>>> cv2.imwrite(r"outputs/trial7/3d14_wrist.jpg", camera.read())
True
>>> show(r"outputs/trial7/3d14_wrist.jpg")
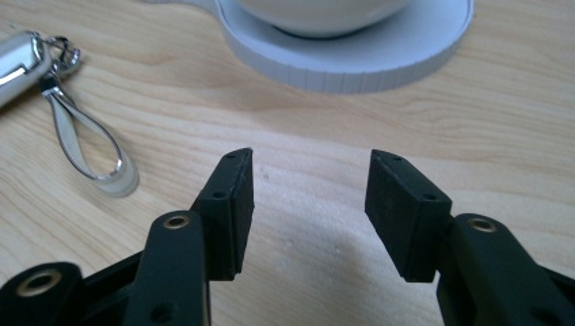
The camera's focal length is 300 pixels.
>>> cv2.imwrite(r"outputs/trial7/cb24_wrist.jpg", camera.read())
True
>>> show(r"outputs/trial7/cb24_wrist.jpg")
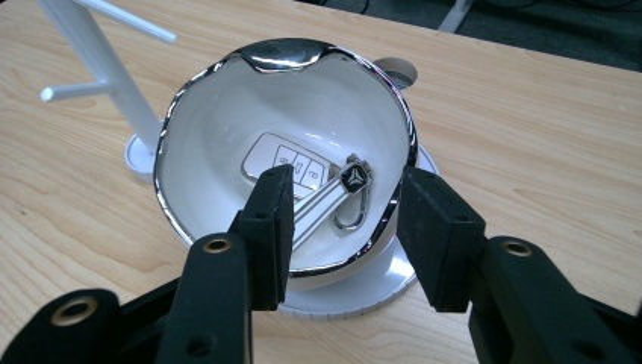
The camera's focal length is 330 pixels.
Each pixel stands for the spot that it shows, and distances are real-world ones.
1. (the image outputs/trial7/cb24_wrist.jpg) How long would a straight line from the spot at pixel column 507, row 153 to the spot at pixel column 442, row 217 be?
Straight line: 223mm.
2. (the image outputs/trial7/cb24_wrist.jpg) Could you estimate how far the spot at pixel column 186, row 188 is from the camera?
The camera is 181mm from the spot at pixel column 186, row 188.
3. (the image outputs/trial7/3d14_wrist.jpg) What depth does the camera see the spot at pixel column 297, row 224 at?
Somewhere near 130mm.
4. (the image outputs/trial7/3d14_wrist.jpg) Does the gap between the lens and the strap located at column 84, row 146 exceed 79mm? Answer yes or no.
yes
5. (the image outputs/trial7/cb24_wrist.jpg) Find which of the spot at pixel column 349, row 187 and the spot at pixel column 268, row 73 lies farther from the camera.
The more distant is the spot at pixel column 349, row 187.
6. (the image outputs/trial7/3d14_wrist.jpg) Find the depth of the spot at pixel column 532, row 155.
About 143mm from the camera.
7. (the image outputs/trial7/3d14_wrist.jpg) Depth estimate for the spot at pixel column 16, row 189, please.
It's about 144mm away.
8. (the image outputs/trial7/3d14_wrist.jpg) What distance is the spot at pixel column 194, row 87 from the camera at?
Close to 176mm.
